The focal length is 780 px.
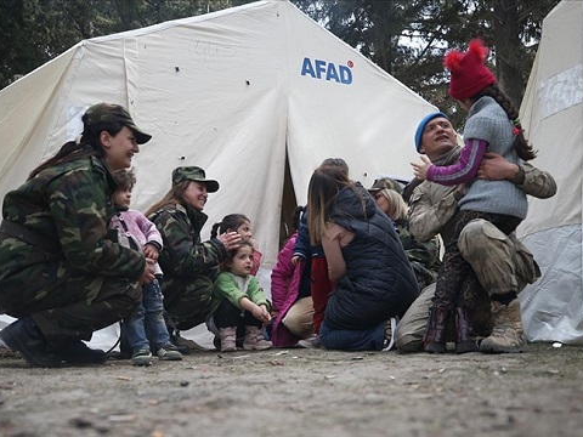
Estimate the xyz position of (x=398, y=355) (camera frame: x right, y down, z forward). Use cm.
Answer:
(55, 70, 401)

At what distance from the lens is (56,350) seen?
366 cm

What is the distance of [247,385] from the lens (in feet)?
8.40

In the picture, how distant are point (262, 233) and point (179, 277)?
5.37 ft

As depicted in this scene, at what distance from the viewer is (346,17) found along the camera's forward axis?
1150 centimetres

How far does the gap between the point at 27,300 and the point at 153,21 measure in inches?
405

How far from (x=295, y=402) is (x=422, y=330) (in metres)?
2.10

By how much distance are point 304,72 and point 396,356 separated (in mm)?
3560

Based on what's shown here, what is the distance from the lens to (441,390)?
2283mm

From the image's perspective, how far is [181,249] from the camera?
4.61 meters

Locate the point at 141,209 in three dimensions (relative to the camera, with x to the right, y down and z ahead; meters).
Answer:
(-1.13, -0.07, 5.87)

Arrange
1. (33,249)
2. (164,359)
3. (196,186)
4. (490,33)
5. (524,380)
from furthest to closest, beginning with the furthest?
1. (490,33)
2. (196,186)
3. (164,359)
4. (33,249)
5. (524,380)

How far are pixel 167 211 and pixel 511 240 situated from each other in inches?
79.1

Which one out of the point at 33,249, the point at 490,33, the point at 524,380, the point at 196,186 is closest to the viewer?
the point at 524,380

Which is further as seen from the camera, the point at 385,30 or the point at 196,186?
the point at 385,30

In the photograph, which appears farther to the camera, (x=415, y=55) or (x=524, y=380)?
(x=415, y=55)

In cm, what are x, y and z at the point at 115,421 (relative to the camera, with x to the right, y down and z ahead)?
(-41, 48, 182)

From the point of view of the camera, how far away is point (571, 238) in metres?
4.81

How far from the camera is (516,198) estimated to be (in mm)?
3919

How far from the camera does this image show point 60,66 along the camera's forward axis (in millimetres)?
5899

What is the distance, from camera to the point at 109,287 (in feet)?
11.7

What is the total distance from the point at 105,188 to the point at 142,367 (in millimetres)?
826
